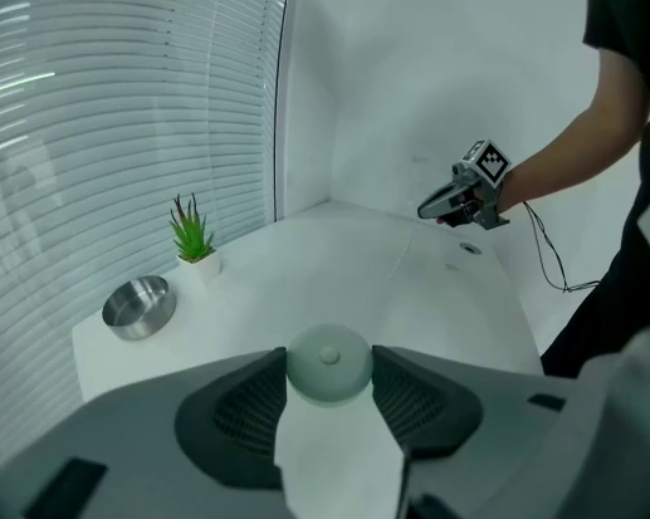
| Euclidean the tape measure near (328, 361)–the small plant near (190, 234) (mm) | 258 |
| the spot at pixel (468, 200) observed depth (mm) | 298 |
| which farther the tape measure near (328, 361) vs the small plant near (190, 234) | small plant |
